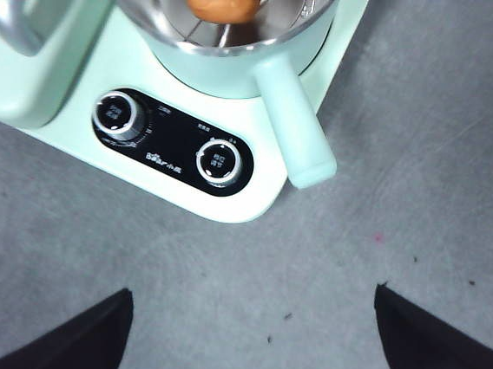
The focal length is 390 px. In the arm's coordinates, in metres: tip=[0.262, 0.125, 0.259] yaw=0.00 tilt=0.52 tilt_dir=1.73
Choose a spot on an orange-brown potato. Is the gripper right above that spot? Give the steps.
Orange-brown potato: pixel (224, 16)
Spot straight below the gripper: (275, 276)
Offset right in the image ≈ -0.027 m
Offset up in the image ≈ 0.159 m
Image right, in the arm's axes = (cos(yaw), sin(yaw)) = (cos(0.00), sin(0.00)) = (1.000, 0.000)
Image up, in the arm's axes = (-sin(yaw), cos(yaw)) = (0.000, 1.000)
Move = offset right × image right + offset up × image up = -0.027 × (1.000, 0.000) + 0.159 × (0.000, 1.000) = (-0.027, 0.159) m
Target = tip + move = (0.262, 0.125) + (-0.027, 0.159) = (0.235, 0.284) m
Length of the move = √((-0.027)² + 0.159²) = 0.161 m
Lined up (within 0.02 m)? 0.161 ≥ 0.02, so no
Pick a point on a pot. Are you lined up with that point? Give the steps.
Pot: pixel (257, 58)
Spot straight below the gripper: (275, 276)
Offset right in the image ≈ -0.007 m
Offset up in the image ≈ 0.134 m
Image right, in the arm's axes = (cos(yaw), sin(yaw)) = (cos(0.00), sin(0.00)) = (1.000, 0.000)
Image up, in the arm's axes = (-sin(yaw), cos(yaw)) = (0.000, 1.000)
Move = offset right × image right + offset up × image up = -0.007 × (1.000, 0.000) + 0.134 × (0.000, 1.000) = (-0.007, 0.134) m
Target = tip + move = (0.262, 0.125) + (-0.007, 0.134) = (0.255, 0.259) m
Length of the move = √((-0.007)² + 0.134²) = 0.134 m
Lined up (within 0.02 m)? 0.134 ≥ 0.02, so no
